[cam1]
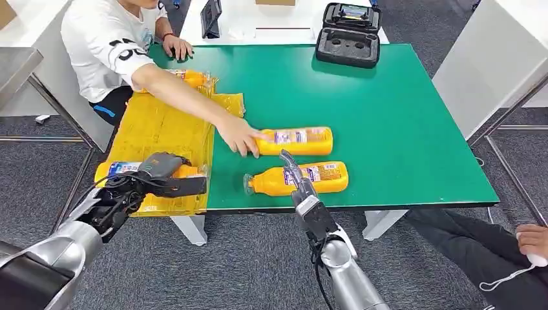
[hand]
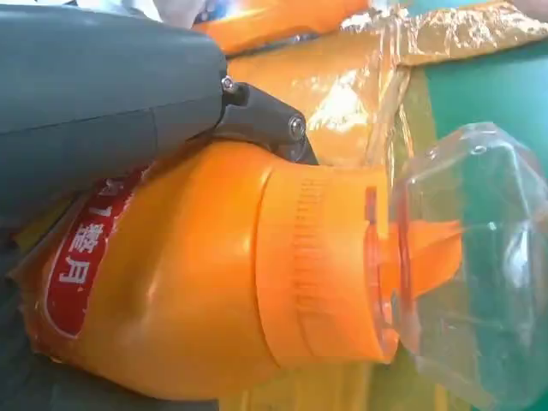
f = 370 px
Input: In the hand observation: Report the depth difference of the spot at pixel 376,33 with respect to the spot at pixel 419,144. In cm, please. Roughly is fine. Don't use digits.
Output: fifteen centimetres
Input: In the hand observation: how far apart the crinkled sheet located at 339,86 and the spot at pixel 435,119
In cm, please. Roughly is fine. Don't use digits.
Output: nine centimetres
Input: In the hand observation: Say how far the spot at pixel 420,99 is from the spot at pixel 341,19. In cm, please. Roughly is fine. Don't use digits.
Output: twenty centimetres
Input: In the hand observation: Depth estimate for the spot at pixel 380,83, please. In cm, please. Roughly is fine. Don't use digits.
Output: twenty-eight centimetres
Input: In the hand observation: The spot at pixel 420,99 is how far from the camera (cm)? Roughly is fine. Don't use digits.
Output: twenty-five centimetres
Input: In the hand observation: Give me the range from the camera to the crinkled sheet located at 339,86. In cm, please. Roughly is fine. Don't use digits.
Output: thirty centimetres
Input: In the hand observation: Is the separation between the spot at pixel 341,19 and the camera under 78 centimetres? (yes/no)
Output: yes
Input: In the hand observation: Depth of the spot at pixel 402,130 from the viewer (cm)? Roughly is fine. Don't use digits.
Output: twenty-three centimetres
